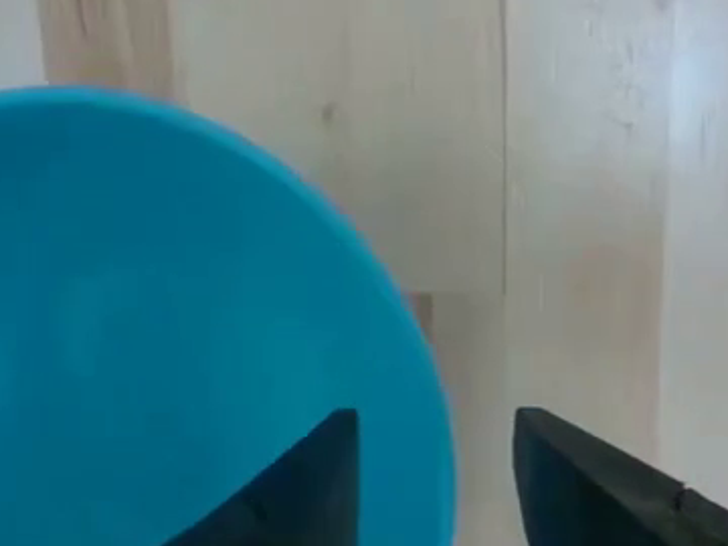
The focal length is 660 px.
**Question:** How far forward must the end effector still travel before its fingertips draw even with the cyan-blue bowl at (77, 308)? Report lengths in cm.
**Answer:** 7.1 centimeters.

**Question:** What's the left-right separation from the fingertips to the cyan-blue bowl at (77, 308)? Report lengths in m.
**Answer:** 0.091 meters left.

